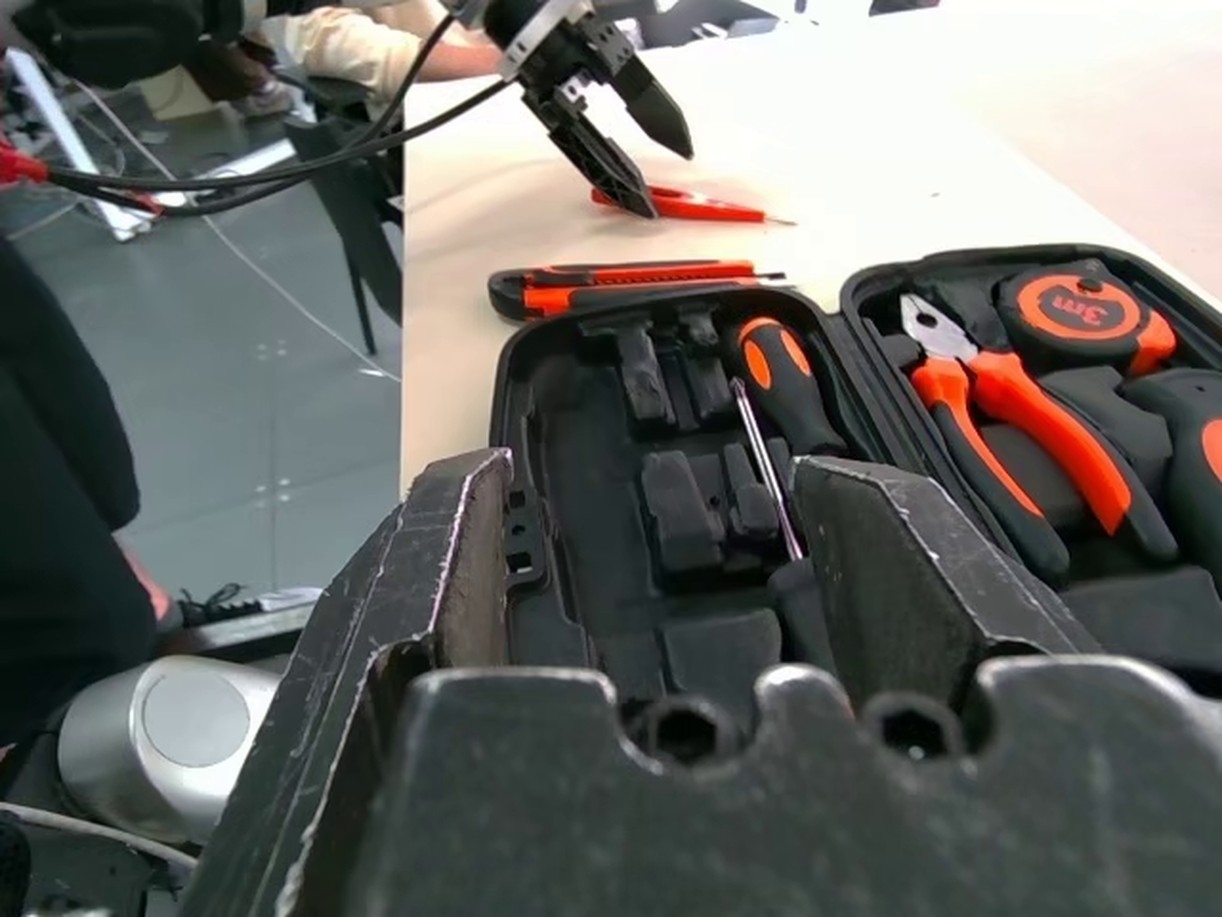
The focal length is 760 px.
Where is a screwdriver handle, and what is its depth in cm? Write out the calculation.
Pixel: (783, 386)
Edge pixels: (759, 404), (814, 379)
Span in the image = √((814 - 759)² + (404 - 379)²) = 60 px
Actual span ≈ 2.4 cm
Depth = focal length × actual span / span in the image = 760 × 2.4 / 60 = 30.4 cm
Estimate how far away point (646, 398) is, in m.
0.304
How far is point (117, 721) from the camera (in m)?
0.361
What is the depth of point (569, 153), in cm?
44.8
